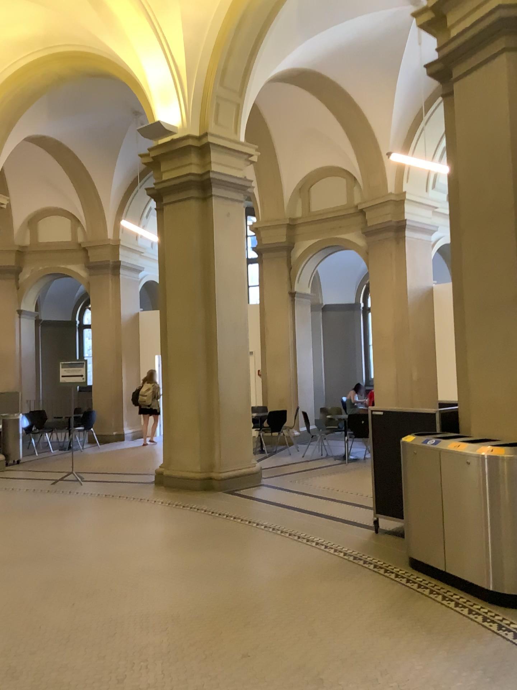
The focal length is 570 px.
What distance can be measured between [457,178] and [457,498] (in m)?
2.55

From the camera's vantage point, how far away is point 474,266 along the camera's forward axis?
4641 millimetres

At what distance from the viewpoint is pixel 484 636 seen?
129 inches

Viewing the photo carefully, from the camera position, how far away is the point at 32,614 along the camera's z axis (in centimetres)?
371

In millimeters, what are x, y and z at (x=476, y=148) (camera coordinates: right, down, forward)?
(1745, -1505, 4574)

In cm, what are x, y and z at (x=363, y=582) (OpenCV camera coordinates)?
(75, 174, 409)

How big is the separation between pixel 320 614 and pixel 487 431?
6.40 ft

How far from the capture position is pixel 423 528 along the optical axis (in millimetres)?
4211

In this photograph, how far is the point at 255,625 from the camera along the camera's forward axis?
3.48 meters

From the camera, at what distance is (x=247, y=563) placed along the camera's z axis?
4.57 m

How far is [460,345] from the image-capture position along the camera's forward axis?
478 centimetres

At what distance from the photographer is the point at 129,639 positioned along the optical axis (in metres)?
3.38

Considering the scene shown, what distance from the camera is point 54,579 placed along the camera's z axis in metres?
4.29

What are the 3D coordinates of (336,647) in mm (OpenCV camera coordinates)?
(440, 1719, 3195)
